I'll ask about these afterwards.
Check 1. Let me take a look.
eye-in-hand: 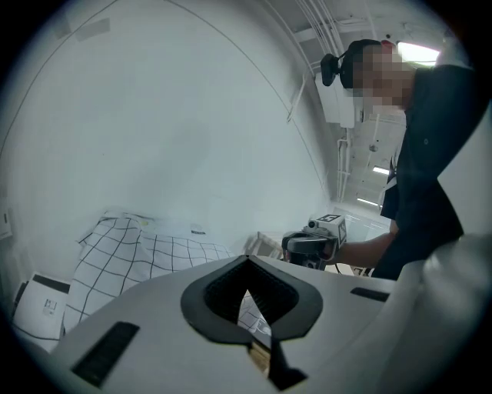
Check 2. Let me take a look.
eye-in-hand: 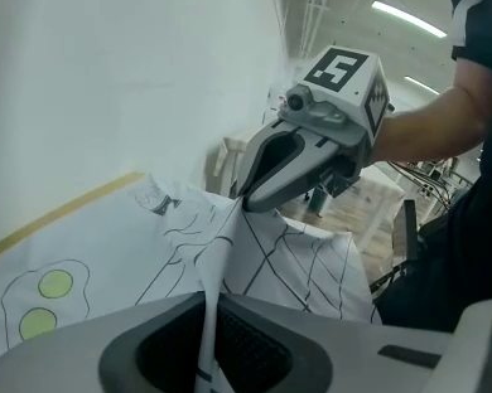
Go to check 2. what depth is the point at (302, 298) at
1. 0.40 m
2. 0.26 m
2.
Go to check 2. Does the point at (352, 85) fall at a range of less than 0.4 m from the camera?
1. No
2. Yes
2.
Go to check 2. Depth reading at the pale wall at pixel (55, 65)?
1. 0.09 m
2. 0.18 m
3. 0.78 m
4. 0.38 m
2.
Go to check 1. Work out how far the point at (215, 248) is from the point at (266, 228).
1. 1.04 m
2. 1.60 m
1.
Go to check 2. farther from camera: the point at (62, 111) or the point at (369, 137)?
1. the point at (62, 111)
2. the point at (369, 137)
1.
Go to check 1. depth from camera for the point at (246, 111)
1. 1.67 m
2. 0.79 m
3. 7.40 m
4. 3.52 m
2.
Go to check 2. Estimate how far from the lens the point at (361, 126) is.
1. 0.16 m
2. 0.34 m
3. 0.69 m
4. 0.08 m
1.
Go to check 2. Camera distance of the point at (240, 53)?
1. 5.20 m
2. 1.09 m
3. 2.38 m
2.
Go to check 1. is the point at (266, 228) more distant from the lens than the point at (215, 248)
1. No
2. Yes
2.
